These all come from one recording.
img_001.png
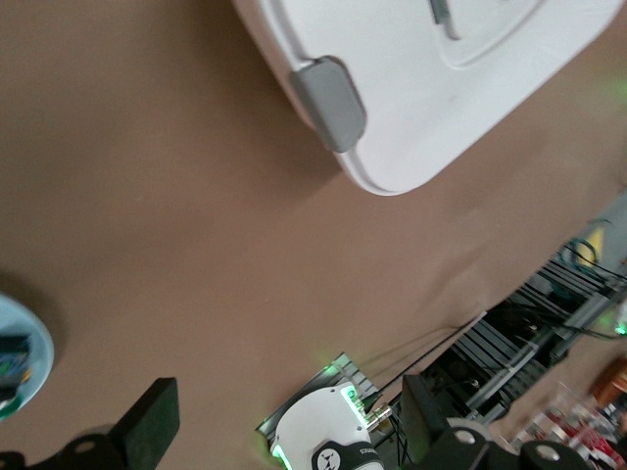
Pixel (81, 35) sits 29 cm from the camera.
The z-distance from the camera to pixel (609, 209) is 91 cm.
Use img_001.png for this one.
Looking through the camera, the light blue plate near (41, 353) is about 38 cm away.
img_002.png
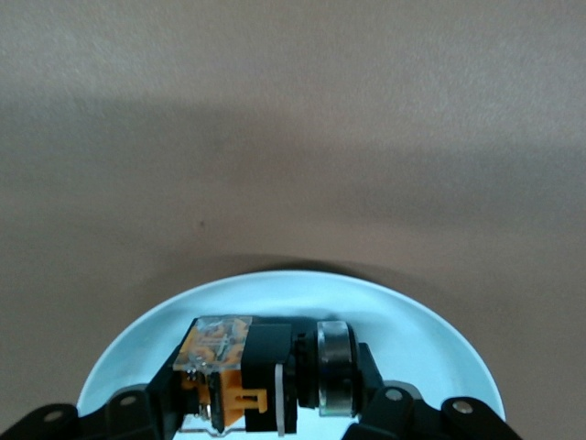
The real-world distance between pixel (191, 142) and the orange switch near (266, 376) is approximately 9 cm.
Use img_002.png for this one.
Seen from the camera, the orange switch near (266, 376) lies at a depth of 12 cm.
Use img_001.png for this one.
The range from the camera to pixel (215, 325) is 49 cm.
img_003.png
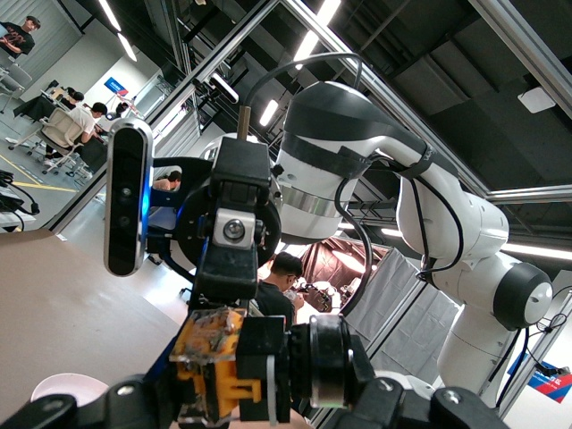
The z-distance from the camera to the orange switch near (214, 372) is 11 cm.
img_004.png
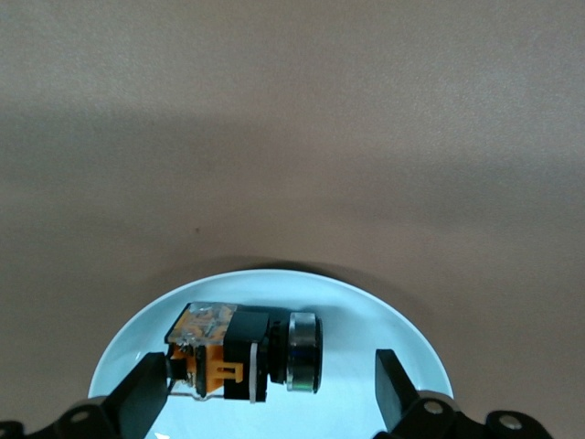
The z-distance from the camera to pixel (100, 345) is 19 cm.
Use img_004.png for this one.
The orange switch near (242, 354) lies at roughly 14 cm from the camera.
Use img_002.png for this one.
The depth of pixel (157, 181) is 14 cm.
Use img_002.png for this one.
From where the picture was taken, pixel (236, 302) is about 14 cm away.
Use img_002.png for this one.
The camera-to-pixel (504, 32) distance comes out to 12 cm.
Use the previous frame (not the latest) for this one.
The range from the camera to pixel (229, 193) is 16 cm.
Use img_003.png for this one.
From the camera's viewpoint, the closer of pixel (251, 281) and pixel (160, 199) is pixel (251, 281).
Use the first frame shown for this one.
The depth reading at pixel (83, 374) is 43 cm.
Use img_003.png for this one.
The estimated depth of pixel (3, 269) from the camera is 77 cm.
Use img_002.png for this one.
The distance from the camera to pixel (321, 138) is 13 cm.
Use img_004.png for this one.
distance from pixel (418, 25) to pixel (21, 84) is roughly 17 cm
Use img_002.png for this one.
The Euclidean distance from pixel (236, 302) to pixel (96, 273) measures 6 cm.
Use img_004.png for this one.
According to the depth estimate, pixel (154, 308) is 16 cm from the camera.
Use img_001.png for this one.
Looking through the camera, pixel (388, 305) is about 66 cm away.
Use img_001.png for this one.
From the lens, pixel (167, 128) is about 36 cm away.
